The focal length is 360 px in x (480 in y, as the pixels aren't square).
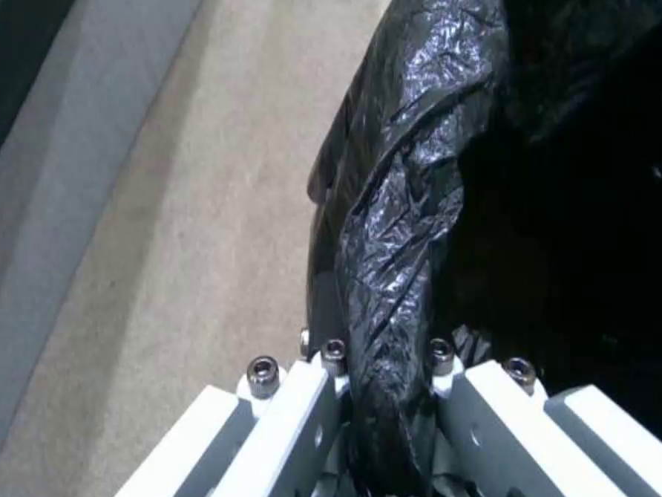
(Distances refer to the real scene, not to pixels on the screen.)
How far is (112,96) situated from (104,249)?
0.170 m

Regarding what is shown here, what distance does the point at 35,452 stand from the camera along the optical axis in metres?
0.427

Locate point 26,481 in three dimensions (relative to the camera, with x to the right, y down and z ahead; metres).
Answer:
(-0.351, 0.202, 0.415)

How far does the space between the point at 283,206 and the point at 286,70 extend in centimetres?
21.7

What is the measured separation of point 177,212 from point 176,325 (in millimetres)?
138

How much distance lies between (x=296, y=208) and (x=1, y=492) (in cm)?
42.9

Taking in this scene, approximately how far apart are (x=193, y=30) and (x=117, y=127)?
0.768 feet

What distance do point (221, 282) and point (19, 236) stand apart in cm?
23.0

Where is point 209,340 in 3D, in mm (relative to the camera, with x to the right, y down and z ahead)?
(-154, 88, 461)

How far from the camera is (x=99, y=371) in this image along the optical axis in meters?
0.458

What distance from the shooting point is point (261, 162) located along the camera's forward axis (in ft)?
1.853

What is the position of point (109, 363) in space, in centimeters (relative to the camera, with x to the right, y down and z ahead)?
(-28.3, 11.0, 46.1)

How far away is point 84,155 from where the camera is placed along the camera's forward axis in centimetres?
50.5

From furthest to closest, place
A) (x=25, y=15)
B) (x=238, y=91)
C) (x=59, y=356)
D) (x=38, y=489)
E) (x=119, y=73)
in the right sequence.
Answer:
(x=238, y=91)
(x=119, y=73)
(x=59, y=356)
(x=38, y=489)
(x=25, y=15)

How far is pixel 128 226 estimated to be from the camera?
54.5 cm

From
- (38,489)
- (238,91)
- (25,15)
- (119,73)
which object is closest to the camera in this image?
(25,15)

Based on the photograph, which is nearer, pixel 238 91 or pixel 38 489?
pixel 38 489

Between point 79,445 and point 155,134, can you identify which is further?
point 155,134

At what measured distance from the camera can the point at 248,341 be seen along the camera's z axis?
454 millimetres

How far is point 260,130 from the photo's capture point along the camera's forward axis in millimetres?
591

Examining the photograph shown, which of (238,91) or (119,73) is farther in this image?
(238,91)

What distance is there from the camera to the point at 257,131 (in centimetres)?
59.1

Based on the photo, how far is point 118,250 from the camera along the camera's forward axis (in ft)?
1.738
